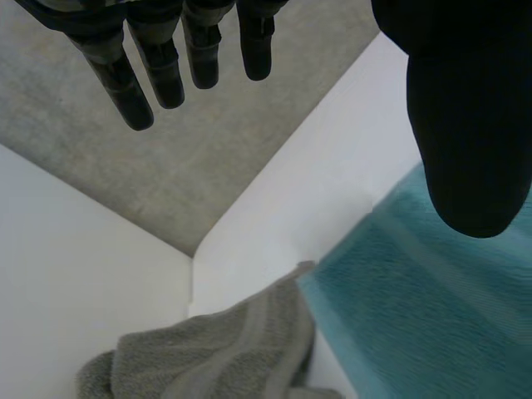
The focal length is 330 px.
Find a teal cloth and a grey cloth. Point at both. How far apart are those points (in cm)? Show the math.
Teal cloth: at (420, 305), depth ≈ 21.7 cm
Grey cloth: at (246, 351), depth ≈ 28.8 cm
Offset across the image ≈ 13.6 cm
Depth offset = 28.8 − 21.7 = 7.1 cm
Total distance = √(offset across the image² + depth offset²) = √(13.6² + 7.1²) = 15.3 cm
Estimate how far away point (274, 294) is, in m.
0.35
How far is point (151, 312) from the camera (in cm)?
47.0
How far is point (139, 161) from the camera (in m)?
0.60
